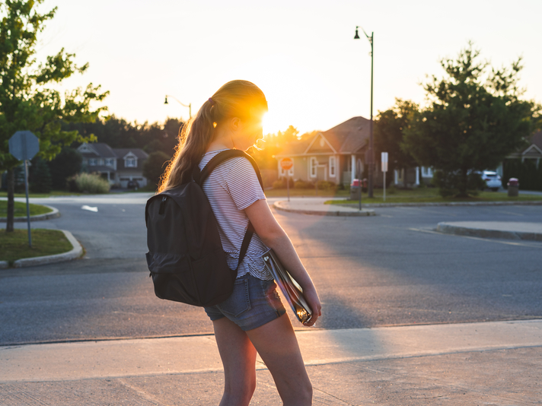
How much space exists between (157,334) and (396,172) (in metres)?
51.4

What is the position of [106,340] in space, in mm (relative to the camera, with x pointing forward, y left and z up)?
(4972, 1554, -1302)

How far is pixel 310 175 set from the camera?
184ft

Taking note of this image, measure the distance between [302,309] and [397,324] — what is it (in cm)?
370

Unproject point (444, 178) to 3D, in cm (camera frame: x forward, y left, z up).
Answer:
(3094, -1019, 146)

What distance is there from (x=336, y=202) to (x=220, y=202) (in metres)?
26.5

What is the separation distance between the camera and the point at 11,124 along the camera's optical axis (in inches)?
447

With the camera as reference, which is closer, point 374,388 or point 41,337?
point 374,388

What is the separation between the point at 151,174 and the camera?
6639 cm

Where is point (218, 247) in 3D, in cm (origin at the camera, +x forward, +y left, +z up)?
(205, 21, -17)

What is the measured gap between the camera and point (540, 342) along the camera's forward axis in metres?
4.75

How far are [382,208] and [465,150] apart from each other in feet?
21.6

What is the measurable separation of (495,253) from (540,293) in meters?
3.65

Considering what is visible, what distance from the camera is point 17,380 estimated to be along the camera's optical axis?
383cm

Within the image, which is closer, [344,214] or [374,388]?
[374,388]

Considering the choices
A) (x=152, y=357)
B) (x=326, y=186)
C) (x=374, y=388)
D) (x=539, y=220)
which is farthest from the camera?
(x=326, y=186)

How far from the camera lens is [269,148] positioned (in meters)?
73.9

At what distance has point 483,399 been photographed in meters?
3.43

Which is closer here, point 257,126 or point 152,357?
point 257,126

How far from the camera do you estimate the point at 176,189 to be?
2114 millimetres

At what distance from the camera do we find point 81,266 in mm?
9677

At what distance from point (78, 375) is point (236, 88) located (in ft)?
9.21

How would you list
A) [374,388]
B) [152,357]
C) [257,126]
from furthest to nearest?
[152,357] → [374,388] → [257,126]
